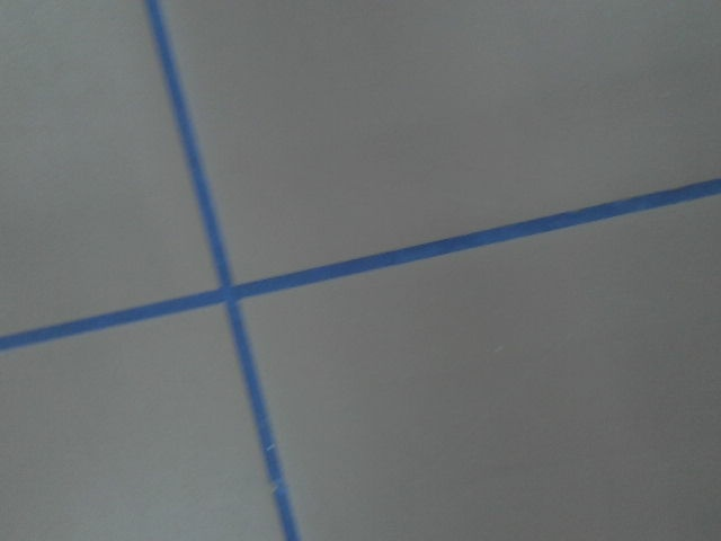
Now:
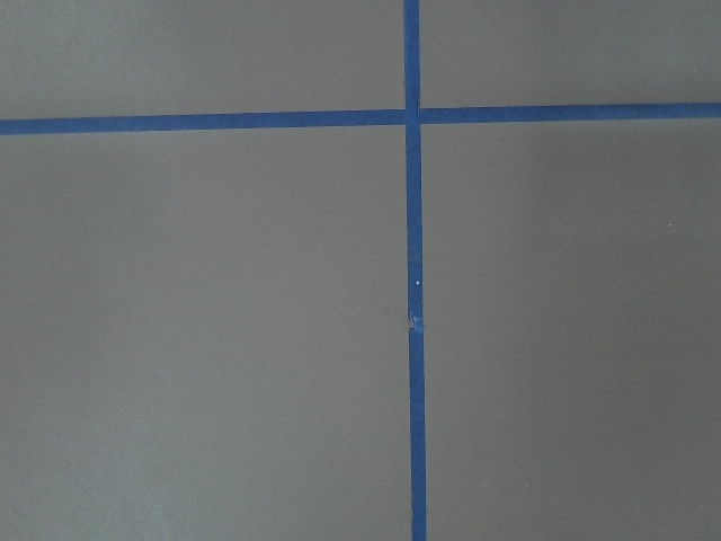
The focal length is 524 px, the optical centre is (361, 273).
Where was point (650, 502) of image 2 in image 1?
out of view
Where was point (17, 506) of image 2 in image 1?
out of view
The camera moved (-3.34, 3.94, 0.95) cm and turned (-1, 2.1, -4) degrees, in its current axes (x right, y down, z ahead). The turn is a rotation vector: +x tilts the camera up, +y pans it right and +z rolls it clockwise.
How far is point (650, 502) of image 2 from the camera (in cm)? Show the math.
Match in image 1: out of view, so can't triangulate
Depth ≈ 35.5 cm
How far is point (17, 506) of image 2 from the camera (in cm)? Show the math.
Match in image 1: out of view, so can't triangulate
Depth ≈ 36.6 cm
